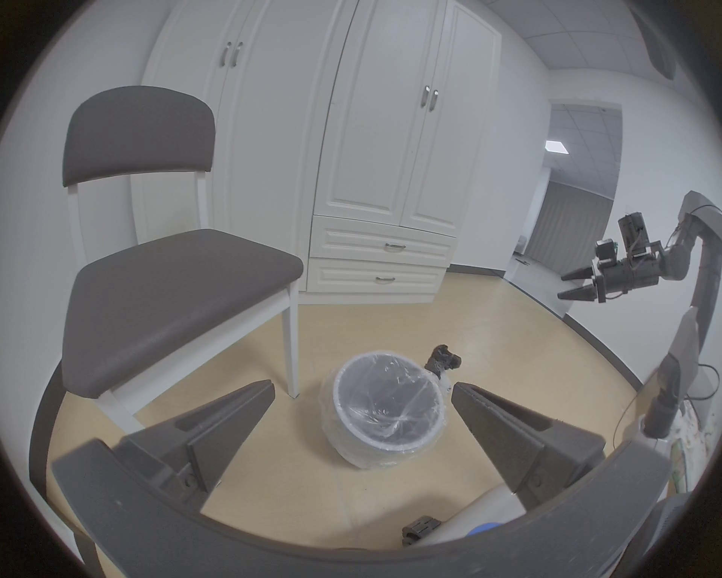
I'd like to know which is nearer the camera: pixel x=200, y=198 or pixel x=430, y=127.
Pixel x=200, y=198
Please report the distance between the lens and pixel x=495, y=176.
148.6 cm
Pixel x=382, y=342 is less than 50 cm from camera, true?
No
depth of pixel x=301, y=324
84.3 cm
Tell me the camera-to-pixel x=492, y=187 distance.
154.0 cm
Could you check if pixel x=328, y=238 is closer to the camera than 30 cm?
No
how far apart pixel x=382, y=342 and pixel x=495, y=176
190.7 cm
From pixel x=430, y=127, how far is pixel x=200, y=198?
91.1 cm
